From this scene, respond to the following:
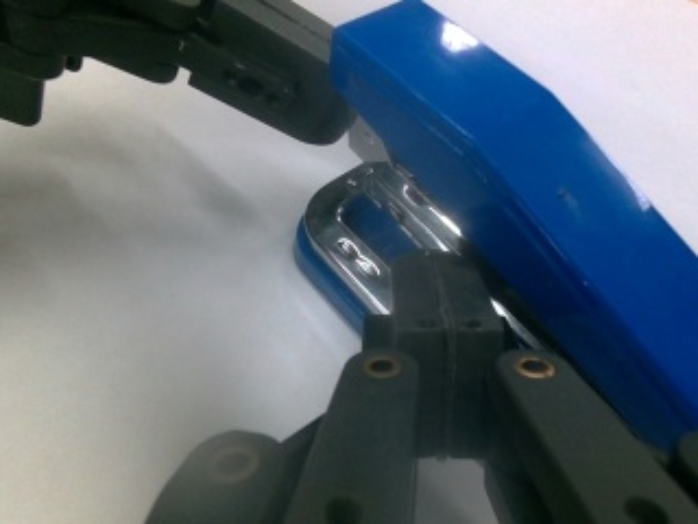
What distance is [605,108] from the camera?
6.71 inches

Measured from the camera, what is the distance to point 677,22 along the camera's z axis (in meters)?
0.202

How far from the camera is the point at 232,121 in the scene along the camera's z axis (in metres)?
0.176

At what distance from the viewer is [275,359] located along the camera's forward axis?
12.0 cm

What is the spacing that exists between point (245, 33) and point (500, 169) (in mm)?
61

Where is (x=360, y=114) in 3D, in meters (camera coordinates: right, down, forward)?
(0.003, -0.030, 0.098)

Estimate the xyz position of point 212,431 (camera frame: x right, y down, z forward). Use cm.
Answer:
(-3.1, 3.9, 11.1)

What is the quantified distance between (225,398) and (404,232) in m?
0.058

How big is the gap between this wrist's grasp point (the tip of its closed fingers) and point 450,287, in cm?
3.2

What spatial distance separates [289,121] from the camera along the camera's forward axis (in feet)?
0.380

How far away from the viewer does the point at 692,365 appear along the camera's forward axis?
70mm

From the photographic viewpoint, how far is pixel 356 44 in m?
0.092

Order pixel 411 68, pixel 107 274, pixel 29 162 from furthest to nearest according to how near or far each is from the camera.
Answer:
pixel 29 162, pixel 107 274, pixel 411 68

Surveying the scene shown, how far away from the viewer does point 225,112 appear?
17.9 cm

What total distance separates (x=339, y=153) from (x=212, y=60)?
65 millimetres

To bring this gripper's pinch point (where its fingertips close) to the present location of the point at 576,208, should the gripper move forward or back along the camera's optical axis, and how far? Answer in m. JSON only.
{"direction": "back", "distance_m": 0.034}

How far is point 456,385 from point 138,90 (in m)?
0.179

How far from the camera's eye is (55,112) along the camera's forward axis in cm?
18.6

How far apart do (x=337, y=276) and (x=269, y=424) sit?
0.126 ft

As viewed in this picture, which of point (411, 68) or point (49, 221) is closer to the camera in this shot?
point (411, 68)

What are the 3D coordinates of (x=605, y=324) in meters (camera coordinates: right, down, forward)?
(0.041, 0.010, 0.073)

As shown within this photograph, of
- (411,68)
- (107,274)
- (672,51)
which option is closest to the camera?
(411,68)

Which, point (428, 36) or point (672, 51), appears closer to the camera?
point (428, 36)

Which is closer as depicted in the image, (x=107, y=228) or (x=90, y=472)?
(x=90, y=472)

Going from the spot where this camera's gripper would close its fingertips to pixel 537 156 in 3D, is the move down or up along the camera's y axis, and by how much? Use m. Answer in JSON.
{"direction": "up", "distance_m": 0.025}

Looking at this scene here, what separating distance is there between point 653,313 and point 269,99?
0.296 feet

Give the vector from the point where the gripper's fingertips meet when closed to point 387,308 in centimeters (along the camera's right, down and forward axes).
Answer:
(-0.9, 0.4, -0.8)
